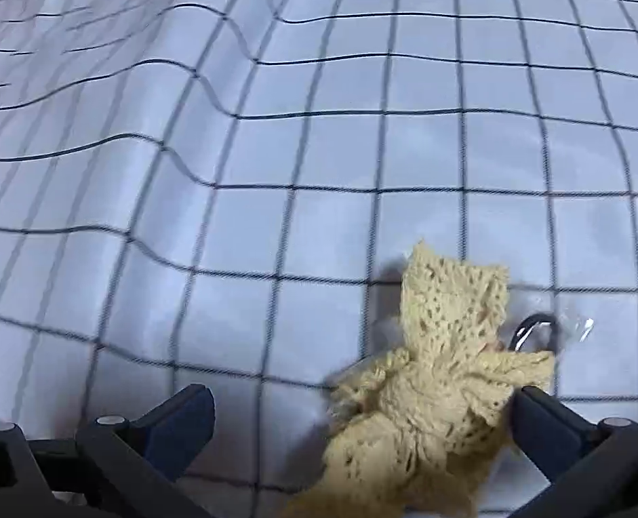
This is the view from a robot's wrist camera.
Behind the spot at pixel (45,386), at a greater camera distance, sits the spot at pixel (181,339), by 2.4 cm.
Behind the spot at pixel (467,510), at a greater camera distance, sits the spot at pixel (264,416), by 4.8 cm.
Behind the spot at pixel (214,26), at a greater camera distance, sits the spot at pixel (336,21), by 4.2 cm.
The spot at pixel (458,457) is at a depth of 12.7 cm.
